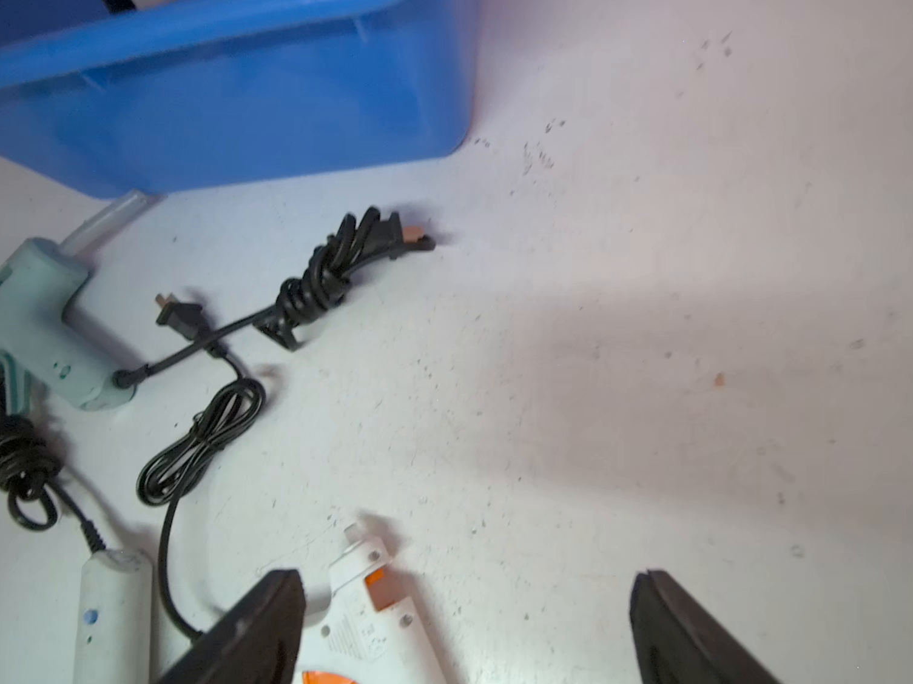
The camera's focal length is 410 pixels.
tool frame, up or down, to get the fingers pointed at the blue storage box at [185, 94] Up.
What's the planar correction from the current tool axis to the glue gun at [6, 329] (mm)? Left 342 mm, down 24 mm.
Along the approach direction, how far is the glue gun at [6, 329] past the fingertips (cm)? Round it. Around 21 cm.
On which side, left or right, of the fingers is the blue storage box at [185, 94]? Left.
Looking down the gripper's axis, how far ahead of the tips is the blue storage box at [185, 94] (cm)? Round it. Around 20 cm.
